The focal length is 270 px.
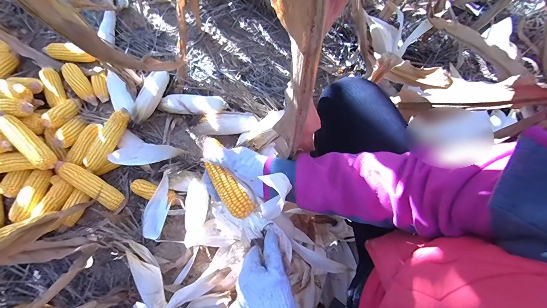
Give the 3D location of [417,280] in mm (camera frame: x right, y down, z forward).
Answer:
(145, 127, 268)

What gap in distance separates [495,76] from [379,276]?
0.88m

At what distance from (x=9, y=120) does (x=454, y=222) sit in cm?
103.9

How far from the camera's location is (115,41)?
892 mm

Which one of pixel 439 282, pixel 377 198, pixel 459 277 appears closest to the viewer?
pixel 459 277

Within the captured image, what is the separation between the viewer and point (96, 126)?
2.697 feet

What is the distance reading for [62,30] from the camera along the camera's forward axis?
1.558 ft

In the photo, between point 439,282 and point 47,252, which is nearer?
point 439,282

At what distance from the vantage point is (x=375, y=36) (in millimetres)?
744

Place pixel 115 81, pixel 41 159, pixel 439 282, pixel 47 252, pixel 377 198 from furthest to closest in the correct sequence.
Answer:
pixel 115 81
pixel 41 159
pixel 47 252
pixel 377 198
pixel 439 282

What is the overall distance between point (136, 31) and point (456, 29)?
0.97 metres

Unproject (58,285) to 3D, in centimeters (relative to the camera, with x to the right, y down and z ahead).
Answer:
(-44.0, 26.8, 54.5)

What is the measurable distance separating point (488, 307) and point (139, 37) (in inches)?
41.60

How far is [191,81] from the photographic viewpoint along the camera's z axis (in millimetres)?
882

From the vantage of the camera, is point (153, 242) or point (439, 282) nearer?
point (439, 282)

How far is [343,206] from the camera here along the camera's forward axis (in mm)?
394

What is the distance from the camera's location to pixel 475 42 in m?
0.72

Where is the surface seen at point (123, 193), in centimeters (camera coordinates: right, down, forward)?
(-47.5, 12.5, 84.2)

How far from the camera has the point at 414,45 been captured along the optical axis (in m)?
0.88

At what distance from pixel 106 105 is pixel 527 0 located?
146.6 centimetres

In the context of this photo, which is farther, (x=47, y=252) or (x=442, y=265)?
(x=47, y=252)

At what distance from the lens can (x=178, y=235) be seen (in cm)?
78.8

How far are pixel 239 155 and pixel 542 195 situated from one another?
1.169 ft
